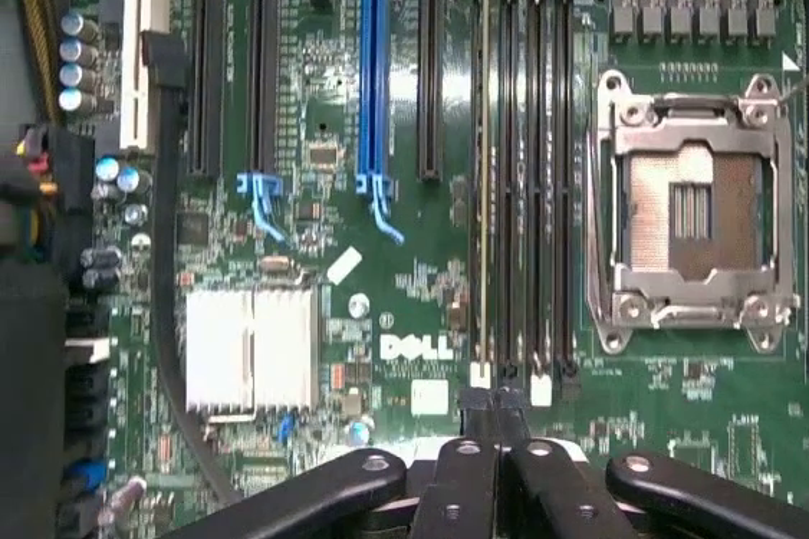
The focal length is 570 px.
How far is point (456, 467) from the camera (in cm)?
10.0
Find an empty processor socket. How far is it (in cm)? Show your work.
Position in the image: (697, 213)
Opposite edges: (691, 95), (691, 328)
Span in pixels = 328 − 95 = 233 px
Physical span ≈ 8.4 cm
Distance from the camera = focal length × physical span / span in pixels = 570 × 8.4 / 233 = 20.5 cm
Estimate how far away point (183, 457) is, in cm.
20.5
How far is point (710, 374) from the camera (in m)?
0.207
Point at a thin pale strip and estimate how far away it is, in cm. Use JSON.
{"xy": [484, 170], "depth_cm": 20.5}
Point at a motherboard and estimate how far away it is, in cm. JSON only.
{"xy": [347, 299], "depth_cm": 20.7}
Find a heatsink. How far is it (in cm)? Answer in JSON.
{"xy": [247, 348], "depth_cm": 19.7}
